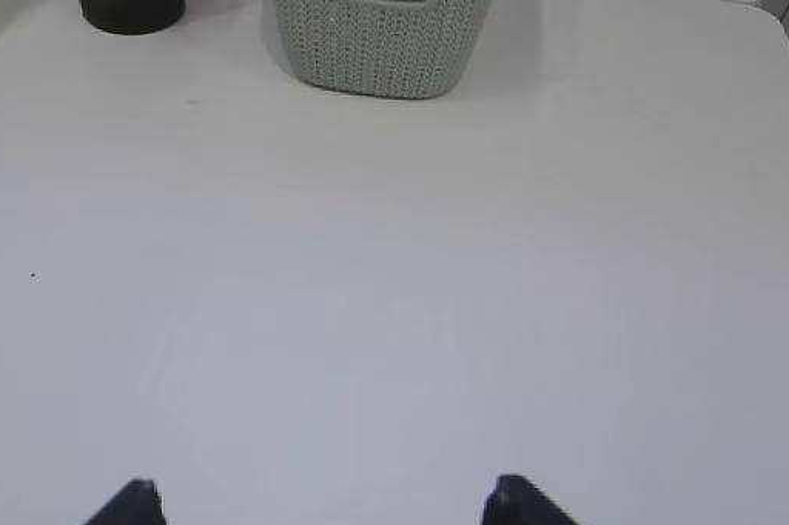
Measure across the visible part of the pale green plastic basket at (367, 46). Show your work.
Physical span ~ 12.8 cm
Edge pixels: (284, 49), (470, 49)
Span in pixels = 470 - 284 = 186 px
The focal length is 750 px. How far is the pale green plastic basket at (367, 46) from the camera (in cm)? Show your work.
Distance from the camera = focal length * physical span / span in pixels = 750 * 12.8 / 186 = 51.6 cm
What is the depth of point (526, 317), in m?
0.419
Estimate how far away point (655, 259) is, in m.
0.449
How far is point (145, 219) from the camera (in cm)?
45.4
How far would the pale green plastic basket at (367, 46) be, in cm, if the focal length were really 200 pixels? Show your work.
Distance from the camera = focal length * physical span / span in pixels = 200 * 12.8 / 186 = 13.8 cm
